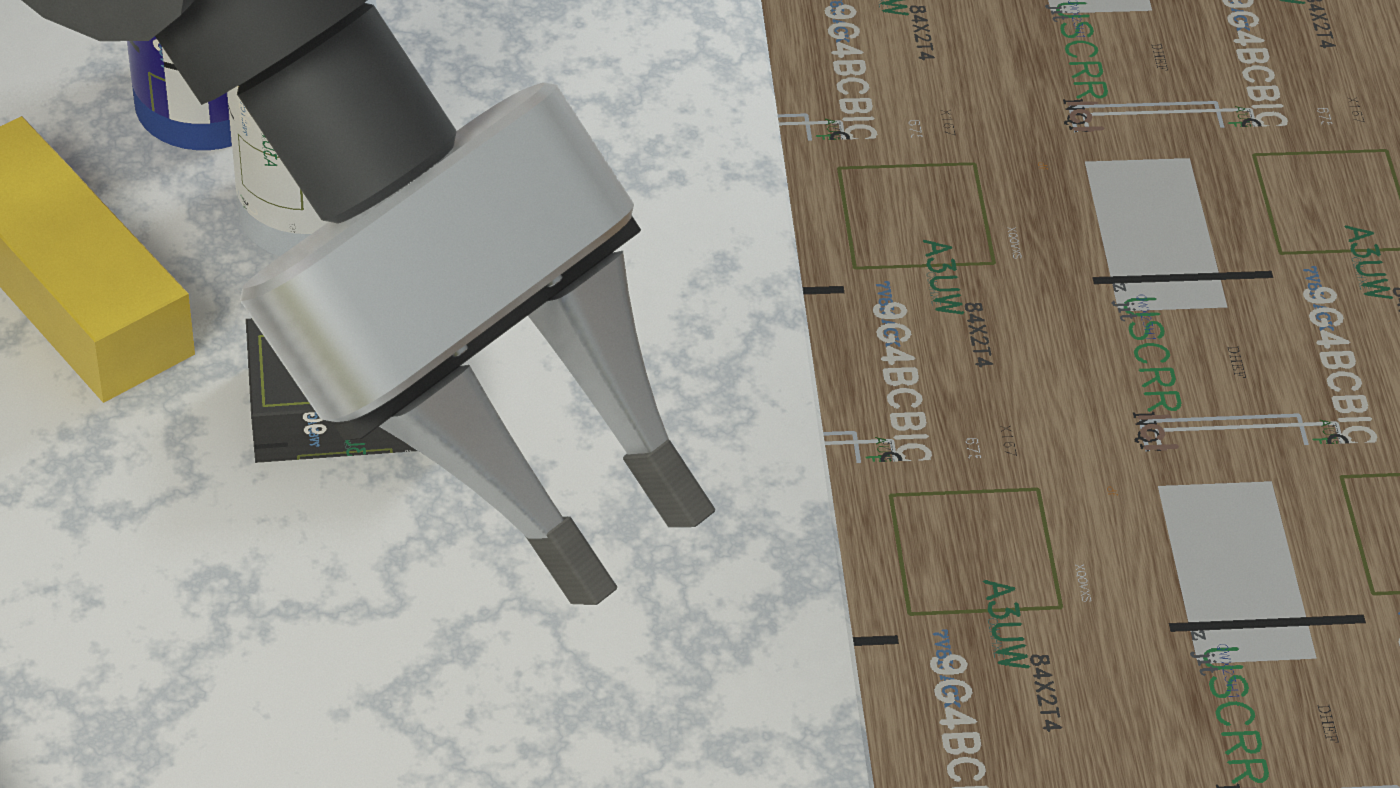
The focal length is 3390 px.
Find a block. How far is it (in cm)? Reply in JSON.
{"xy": [84, 272], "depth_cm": 125.4}
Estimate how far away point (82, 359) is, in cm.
125.3
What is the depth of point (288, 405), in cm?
122.6
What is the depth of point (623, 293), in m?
0.94
